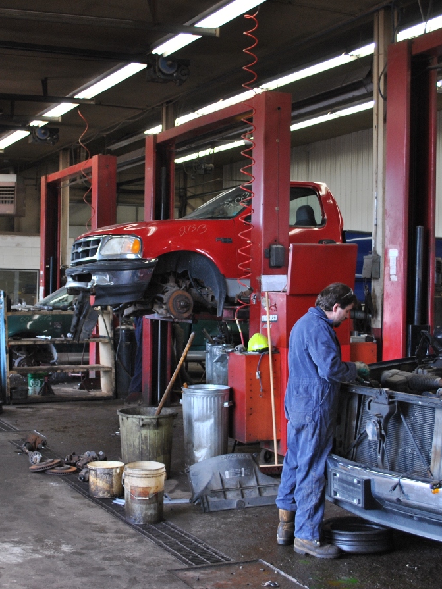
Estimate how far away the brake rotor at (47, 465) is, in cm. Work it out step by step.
Edge pixels: (29, 470), (62, 460)
Real size: about 29.8 cm
Size in pixels = sqrt((62 - 29)^2 + (470 - 460)^2) = 34 px
Focal length: about 890 px
Depth = focal length * real size / size in pixels = 890 * 29.8 / 34 = 780.1 cm
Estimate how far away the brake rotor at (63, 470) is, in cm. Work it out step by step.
Edge pixels: (46, 472), (77, 468)
Real size: about 27.6 cm
Size in pixels = sqrt((77 - 46)^2 + (472 - 468)^2) = 31 px
Depth = focal length * real size / size in pixels = 890 * 27.6 / 31 = 792.4 cm
